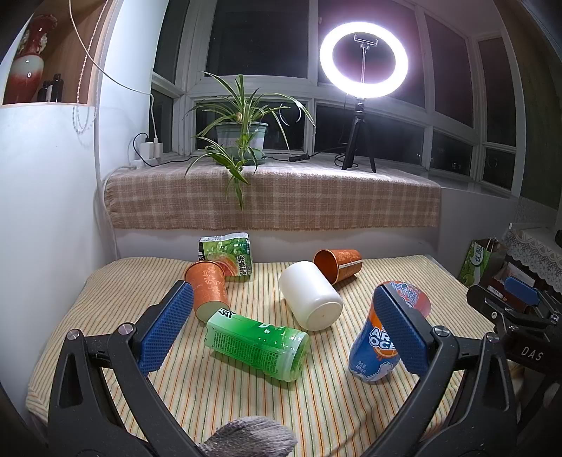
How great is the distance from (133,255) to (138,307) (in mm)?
238

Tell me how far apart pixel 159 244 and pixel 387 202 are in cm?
57.3

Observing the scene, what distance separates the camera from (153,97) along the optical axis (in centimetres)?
67.0

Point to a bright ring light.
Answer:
(363,65)

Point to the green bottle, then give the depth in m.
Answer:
[256, 344], 0.204 m

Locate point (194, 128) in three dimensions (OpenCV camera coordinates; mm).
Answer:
(-479, -520, 1040)

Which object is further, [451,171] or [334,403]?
[451,171]

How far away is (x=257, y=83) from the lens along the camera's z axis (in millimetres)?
984

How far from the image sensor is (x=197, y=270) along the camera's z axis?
315mm

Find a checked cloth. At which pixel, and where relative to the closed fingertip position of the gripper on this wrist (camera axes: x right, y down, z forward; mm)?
(274, 197), offset (-15, -90, 331)

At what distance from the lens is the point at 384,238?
20.91 inches

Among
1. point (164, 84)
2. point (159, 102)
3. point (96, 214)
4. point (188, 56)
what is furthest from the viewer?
point (188, 56)

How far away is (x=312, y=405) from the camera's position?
176mm

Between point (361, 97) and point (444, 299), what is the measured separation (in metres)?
0.55

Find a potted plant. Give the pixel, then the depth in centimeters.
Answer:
[242,138], 39.1 centimeters

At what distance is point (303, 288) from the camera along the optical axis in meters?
0.29

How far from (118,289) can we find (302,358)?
0.36 m

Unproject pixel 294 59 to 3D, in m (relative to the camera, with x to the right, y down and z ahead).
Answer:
(0.068, -0.917, 0.964)

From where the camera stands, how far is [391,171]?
0.65 meters

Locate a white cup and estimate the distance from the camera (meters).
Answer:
(311, 295), 0.276 meters

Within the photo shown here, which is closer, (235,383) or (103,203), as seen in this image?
(235,383)

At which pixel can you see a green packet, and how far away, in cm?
(226, 256), 36.8 cm

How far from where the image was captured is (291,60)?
96.5 centimetres
